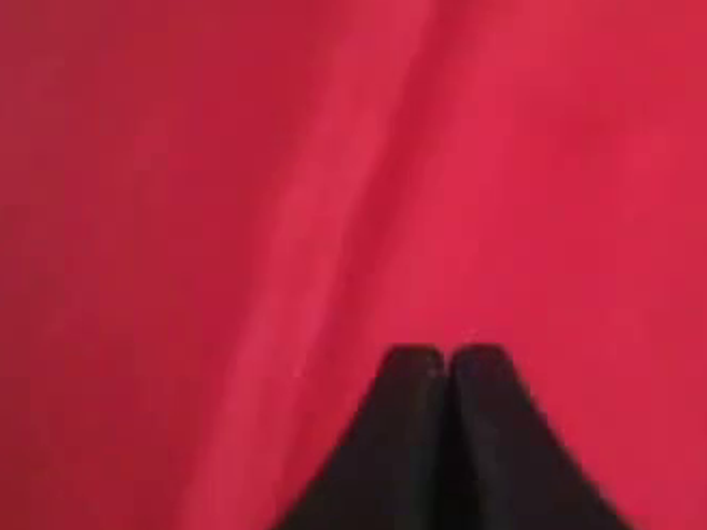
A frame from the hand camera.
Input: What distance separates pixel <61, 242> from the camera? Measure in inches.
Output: approx. 12in
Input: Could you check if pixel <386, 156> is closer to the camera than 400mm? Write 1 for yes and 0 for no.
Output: 1
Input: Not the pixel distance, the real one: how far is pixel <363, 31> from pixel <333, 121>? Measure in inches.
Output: approx. 1in
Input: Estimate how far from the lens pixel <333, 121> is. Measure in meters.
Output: approx. 0.29m
